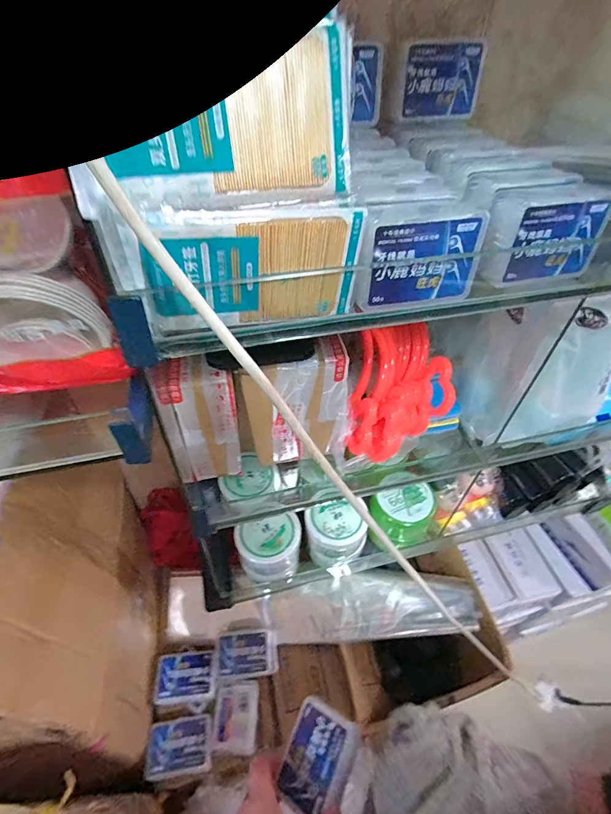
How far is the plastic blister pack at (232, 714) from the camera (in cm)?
59.3
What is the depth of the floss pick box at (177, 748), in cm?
56.1
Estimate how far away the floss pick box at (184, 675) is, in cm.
60.4
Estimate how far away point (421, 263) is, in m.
0.256
